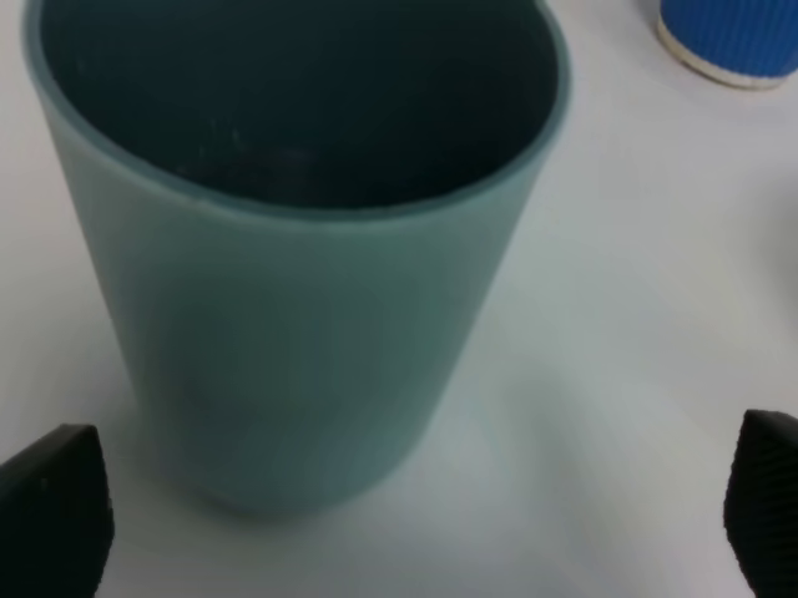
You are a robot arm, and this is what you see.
How distant is the blue-sleeved paper cup at (738, 42) from the gripper fingertips? No need to be exact.
24 cm
